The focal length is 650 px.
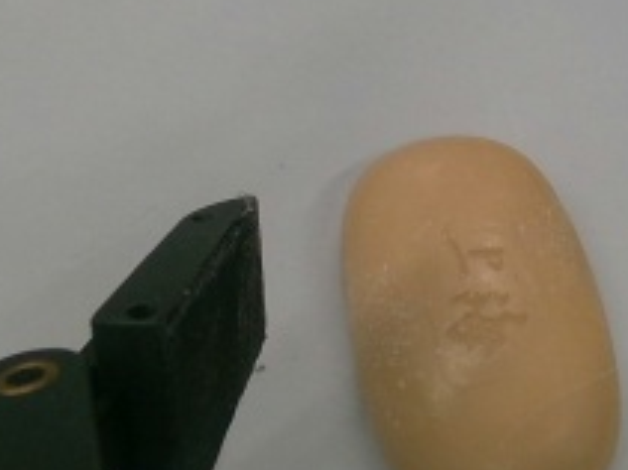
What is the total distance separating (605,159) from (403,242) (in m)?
0.073

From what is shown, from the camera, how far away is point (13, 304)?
17.8cm

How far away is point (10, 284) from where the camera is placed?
18.1cm

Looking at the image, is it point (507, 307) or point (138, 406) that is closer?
point (138, 406)

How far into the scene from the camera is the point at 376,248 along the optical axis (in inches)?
5.95

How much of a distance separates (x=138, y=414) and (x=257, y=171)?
0.122 metres

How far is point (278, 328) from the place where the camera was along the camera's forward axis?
0.547 ft

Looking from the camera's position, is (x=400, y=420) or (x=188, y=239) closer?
(x=188, y=239)

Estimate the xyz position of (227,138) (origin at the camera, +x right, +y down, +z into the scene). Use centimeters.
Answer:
(-2.5, -2.9, 19.4)

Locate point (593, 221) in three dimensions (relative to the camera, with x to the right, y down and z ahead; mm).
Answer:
(77, -4, 169)

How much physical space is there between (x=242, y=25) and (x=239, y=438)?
0.426 ft

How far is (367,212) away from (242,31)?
91 mm

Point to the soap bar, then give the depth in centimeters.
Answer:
(483, 349), 13.5 centimeters

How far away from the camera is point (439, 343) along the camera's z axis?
137 mm

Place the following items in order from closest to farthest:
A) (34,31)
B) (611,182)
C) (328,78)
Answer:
(611,182)
(328,78)
(34,31)

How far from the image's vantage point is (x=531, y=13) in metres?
0.204

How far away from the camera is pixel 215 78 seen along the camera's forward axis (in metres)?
0.204

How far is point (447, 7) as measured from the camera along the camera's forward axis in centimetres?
20.8
